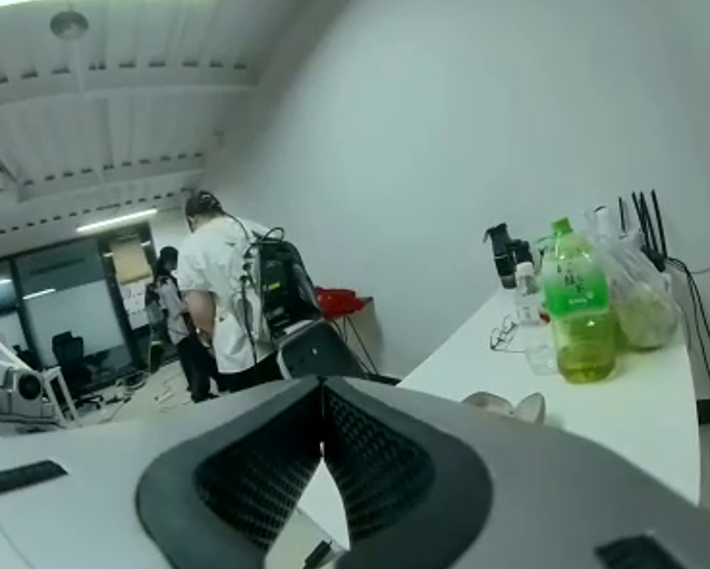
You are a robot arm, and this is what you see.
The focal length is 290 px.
<question>What's the front-to-back distance from the point at column 363, row 91 to the point at column 402, row 319, relative to the camera in m? Answer in JSON.</question>
<answer>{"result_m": 0.41}</answer>
<question>Range to the point at column 176, row 83 in m? Answer in JSON.</question>
<answer>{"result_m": 1.65}</answer>
<question>How far is the ribbed white ceiling at pixel column 203, row 39 from where the picture was taken in m? Answer in JSON.</question>
<answer>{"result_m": 1.46}</answer>
<question>How far does the point at column 363, row 91 sit from the point at column 120, row 290 in m? Answer in JSON.</question>
<answer>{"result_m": 4.53}</answer>
<question>How far into the scene is the point at column 120, row 290, counting from the camera in m? Answer in JSON.</question>
<answer>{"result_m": 3.72}</answer>
